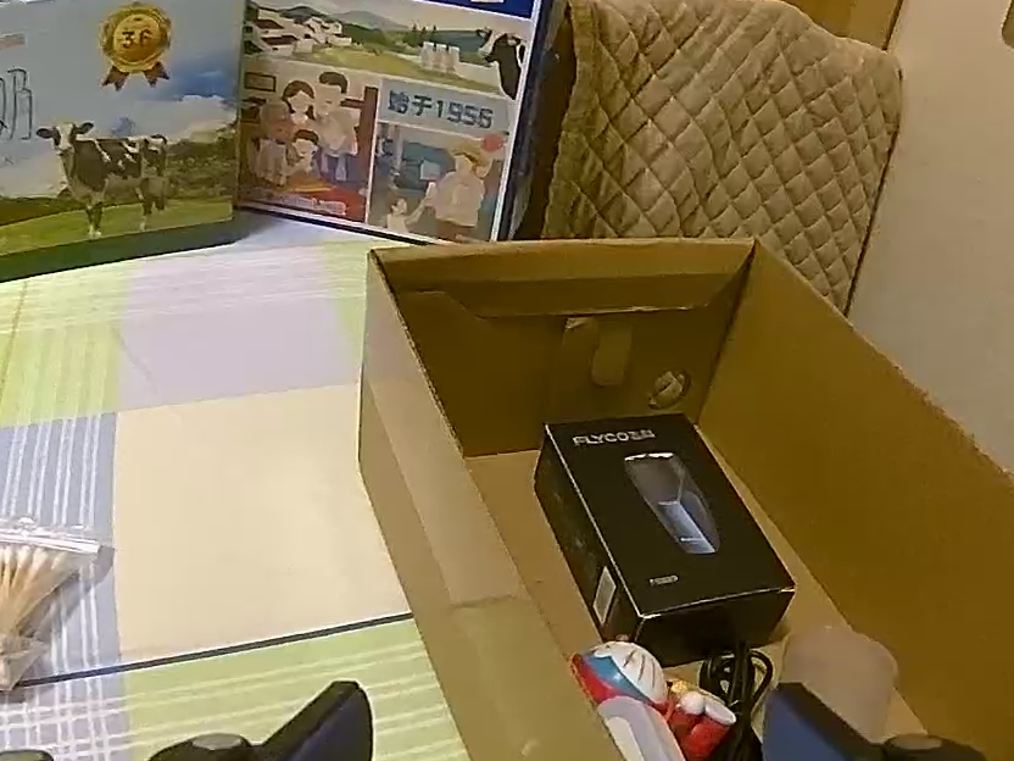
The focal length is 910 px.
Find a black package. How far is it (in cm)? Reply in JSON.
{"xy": [672, 566], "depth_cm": 39.5}
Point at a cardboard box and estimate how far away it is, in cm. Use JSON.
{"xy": [902, 533], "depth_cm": 40.8}
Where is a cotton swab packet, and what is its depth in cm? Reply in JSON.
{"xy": [16, 560], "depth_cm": 35.8}
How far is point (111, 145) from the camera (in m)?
0.517
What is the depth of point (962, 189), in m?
0.831
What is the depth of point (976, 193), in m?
0.819
